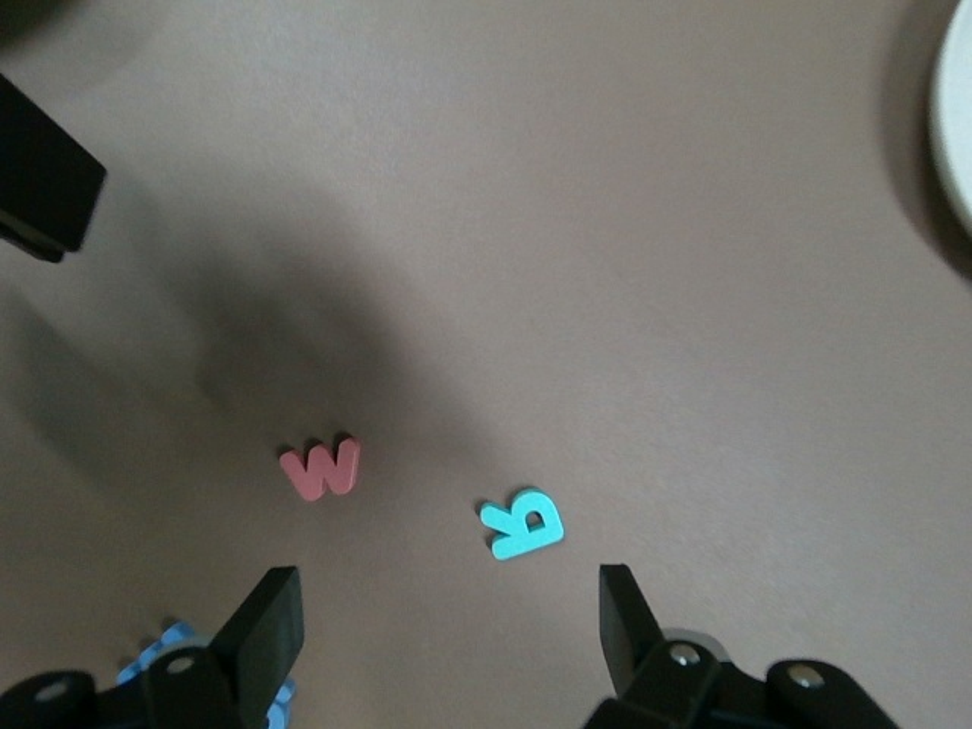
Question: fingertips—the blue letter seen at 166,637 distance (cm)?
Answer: roughly 18.4 cm

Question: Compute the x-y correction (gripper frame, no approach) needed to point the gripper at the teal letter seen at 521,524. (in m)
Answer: The sideways and vertical offset from the gripper's axis to the teal letter seen at 521,524 is 0.027 m to the right and 0.025 m down.

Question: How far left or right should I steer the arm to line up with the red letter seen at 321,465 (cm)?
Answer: Approximately 6.6 cm to the left.

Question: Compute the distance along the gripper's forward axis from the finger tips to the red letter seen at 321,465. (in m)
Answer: I'd say 0.109 m.

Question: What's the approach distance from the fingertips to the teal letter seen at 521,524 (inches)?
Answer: Roughly 4.1 in ahead of the tips.

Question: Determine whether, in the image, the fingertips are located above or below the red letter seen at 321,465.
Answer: The fingertips appear below the red letter seen at 321,465 in the image.

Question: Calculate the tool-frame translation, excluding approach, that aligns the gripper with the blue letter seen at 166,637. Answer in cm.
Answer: Go 13.7 cm to the left and 7.6 cm down.

